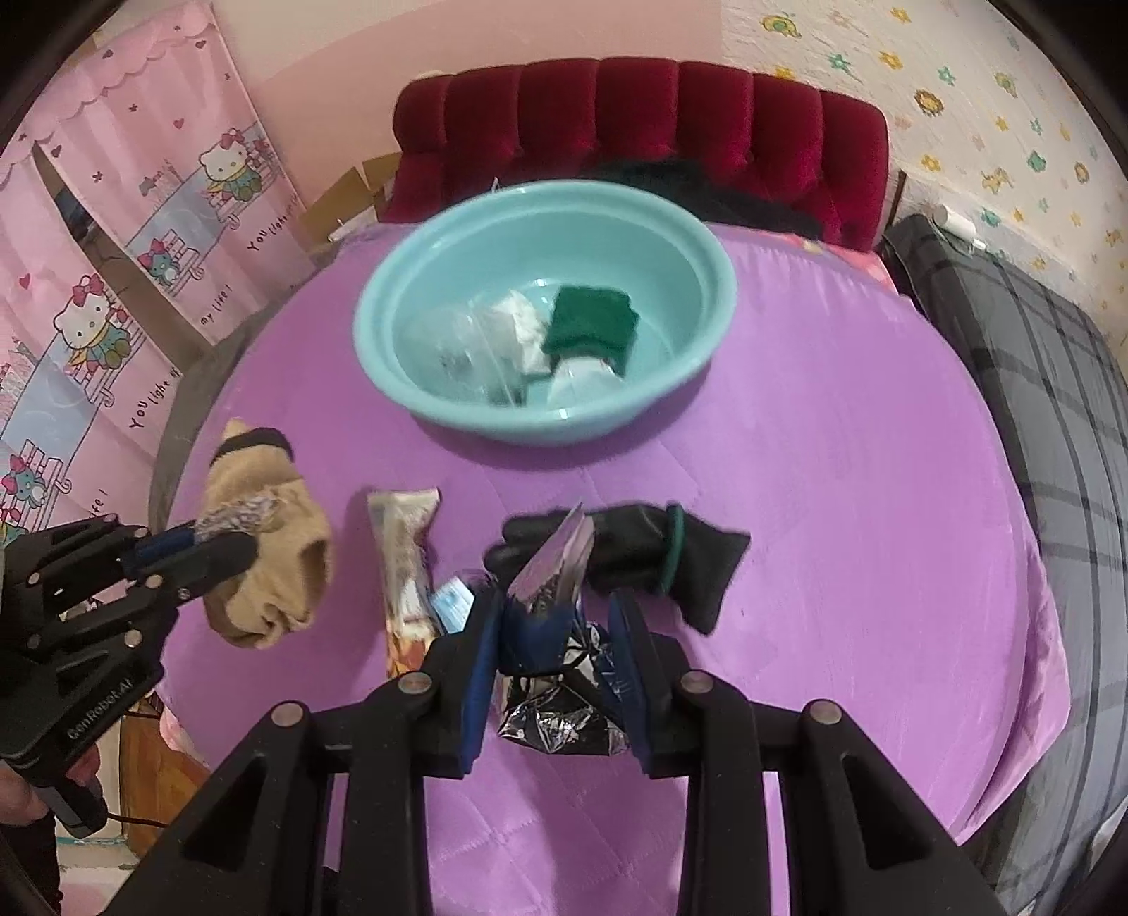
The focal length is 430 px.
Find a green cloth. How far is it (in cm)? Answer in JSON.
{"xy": [593, 323], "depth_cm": 29.7}
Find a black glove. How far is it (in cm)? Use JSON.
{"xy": [636, 552], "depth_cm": 23.4}
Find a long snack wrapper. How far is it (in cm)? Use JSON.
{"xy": [401, 516], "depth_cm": 27.8}
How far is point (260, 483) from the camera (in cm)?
14.6
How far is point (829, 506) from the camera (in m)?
0.263
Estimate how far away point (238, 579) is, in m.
0.135
